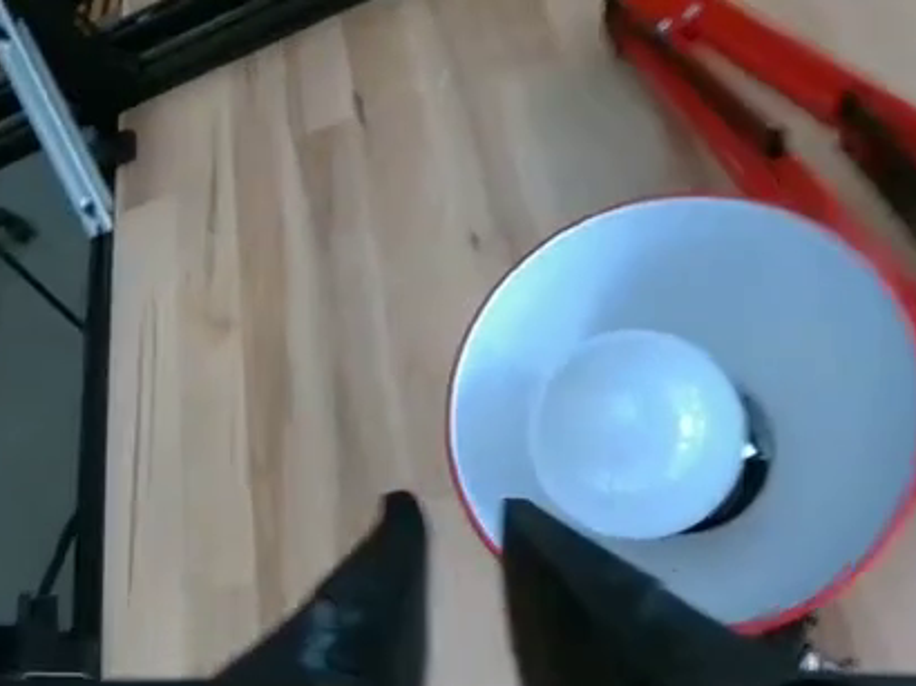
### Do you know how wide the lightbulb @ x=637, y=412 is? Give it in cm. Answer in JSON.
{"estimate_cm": 5.5}

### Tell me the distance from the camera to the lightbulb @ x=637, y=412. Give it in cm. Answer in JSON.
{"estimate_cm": 18.7}

